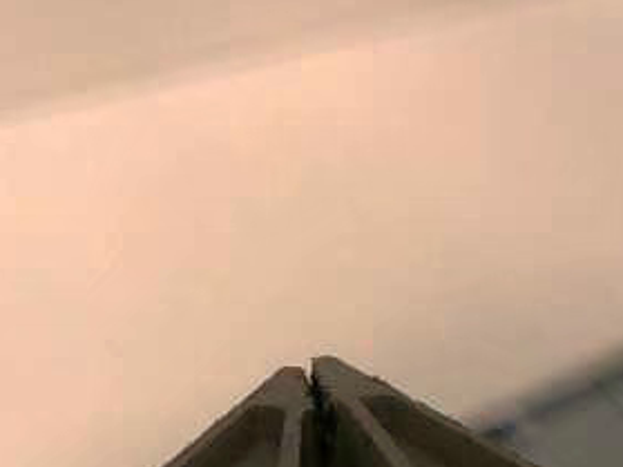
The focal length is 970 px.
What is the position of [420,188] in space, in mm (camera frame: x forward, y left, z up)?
(555, -61, 25)

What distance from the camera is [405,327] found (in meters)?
0.49

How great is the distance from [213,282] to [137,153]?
0.11 meters

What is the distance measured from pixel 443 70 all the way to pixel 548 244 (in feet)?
0.51

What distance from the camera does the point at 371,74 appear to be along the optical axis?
0.62 meters

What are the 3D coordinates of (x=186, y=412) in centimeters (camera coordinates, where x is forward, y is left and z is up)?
(44.1, 5.8, -8.2)

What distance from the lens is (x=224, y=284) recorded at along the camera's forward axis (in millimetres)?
493

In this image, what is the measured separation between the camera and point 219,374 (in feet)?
1.50

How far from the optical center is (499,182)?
1.853 ft

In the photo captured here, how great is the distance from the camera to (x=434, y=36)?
0.66 meters

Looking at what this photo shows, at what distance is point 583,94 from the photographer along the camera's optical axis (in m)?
0.63

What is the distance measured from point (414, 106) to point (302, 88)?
70 millimetres

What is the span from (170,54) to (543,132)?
23.0cm

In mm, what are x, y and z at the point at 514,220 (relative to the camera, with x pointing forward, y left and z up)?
(543, -111, 7)

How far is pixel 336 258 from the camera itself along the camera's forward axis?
513mm

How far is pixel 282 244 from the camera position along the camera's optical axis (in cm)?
51.6

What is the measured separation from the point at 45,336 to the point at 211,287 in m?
0.09

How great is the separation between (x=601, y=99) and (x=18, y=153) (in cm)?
36.1
